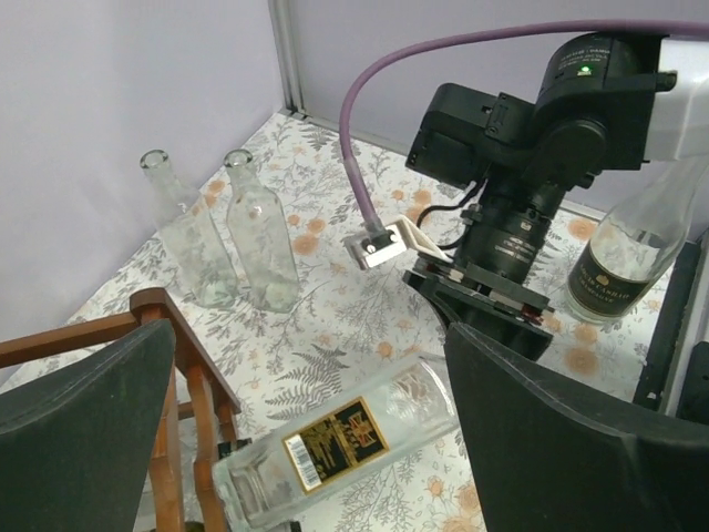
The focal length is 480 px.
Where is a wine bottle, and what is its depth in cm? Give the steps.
Location: (639, 235)
Edge pixels: (611, 209), (674, 258)
Apparent size = sqrt((674 - 611)**2 + (258 - 209)**2) = 80 px
Actual size ~ 8.0 cm
Distance = focal length * actual size / apparent size = 480 * 8.0 / 80 = 48.0 cm
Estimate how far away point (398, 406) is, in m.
0.360
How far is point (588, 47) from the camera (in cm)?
29.4
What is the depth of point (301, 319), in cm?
66.1
